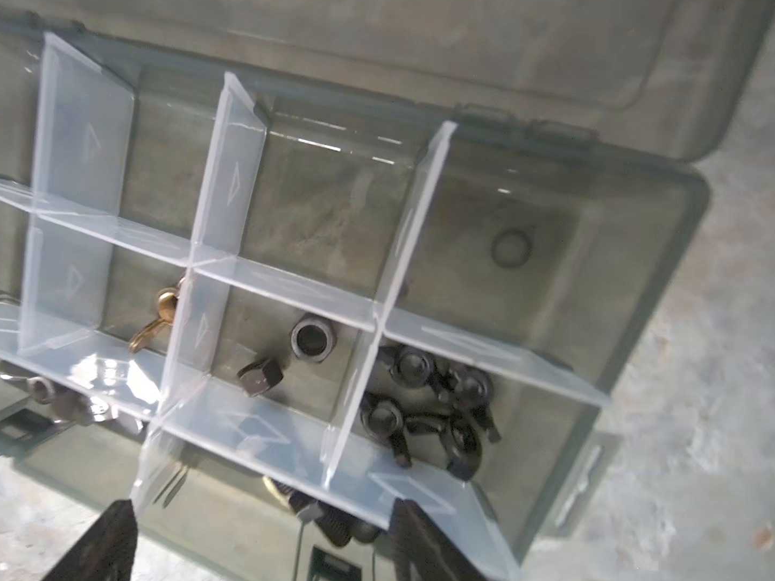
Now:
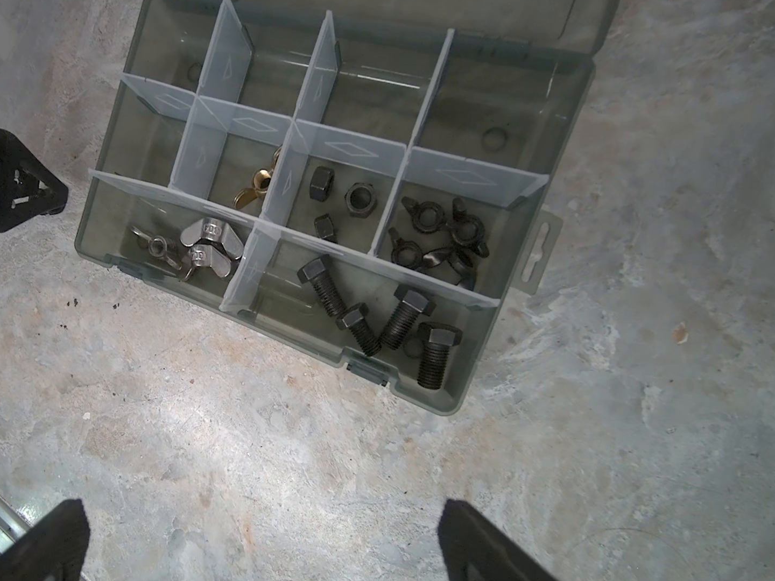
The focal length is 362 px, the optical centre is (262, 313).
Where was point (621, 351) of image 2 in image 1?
[676, 553]
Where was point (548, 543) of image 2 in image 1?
out of view
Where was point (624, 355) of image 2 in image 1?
[680, 558]
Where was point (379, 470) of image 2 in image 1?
out of view
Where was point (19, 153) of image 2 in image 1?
moved
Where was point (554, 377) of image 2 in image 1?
[581, 575]
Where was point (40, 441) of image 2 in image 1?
out of view
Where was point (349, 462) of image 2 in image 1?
out of view
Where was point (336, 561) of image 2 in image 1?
out of view
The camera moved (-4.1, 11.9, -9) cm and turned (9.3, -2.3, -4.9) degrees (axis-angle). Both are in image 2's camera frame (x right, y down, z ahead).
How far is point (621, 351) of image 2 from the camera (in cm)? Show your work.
Match in image 1: (676, 553)
Lens distortion: small, but non-square pixels can throw off triangulation
Depth by eye: about 22.5 cm
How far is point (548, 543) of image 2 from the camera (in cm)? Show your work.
Match in image 1: out of view, so can't triangulate
Depth by eye: about 23.5 cm
